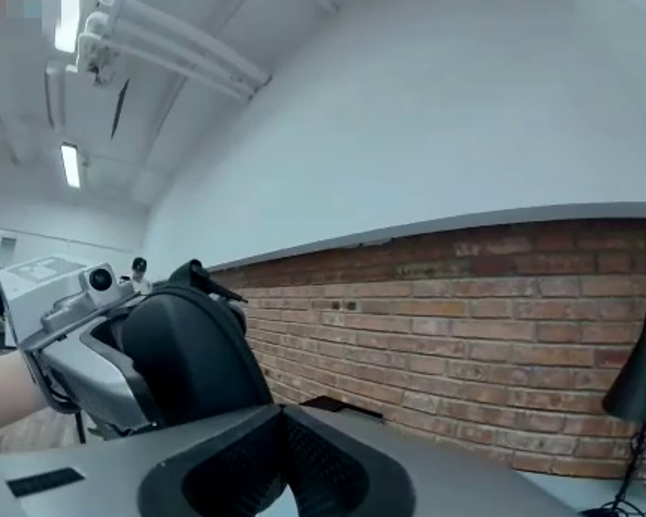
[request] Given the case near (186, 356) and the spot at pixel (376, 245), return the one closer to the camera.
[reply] The case near (186, 356)
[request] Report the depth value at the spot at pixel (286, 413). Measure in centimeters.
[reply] 8.6 cm
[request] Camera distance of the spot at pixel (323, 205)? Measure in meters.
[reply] 0.955 m
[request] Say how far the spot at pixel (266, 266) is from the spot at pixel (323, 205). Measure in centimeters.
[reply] 53.2 cm
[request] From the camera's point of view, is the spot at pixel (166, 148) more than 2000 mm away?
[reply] Yes
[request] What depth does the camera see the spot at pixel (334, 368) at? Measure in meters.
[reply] 0.842 m
